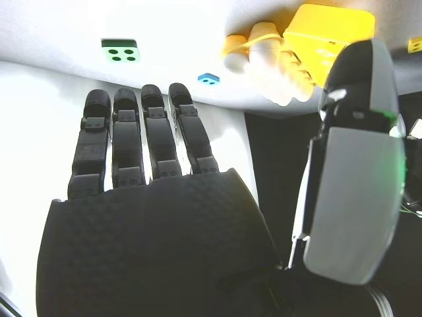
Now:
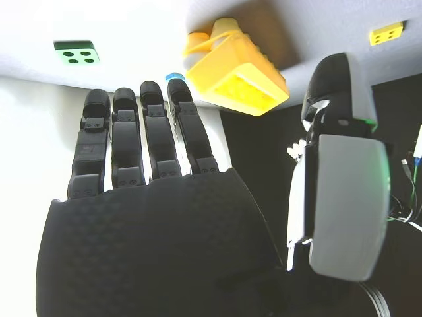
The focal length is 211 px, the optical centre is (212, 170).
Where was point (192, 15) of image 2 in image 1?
[233, 18]
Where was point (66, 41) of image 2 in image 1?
[113, 40]
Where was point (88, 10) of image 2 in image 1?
[137, 11]
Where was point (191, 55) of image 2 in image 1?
[229, 56]
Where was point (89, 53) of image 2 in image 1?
[132, 52]
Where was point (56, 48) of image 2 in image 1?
[103, 45]
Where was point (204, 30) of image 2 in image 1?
[242, 33]
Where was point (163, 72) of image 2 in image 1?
[196, 73]
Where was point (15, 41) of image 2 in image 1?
[67, 37]
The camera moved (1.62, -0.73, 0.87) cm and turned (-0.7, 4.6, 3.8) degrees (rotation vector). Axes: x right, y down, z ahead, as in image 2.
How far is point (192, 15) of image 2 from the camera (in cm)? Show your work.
Same point in image 1: (233, 18)
Lens distortion: too large to triangulate
Depth ≈ 23.9 cm
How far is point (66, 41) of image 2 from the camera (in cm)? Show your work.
Same point in image 1: (113, 40)
Lens distortion: too large to triangulate
Depth ≈ 24.8 cm
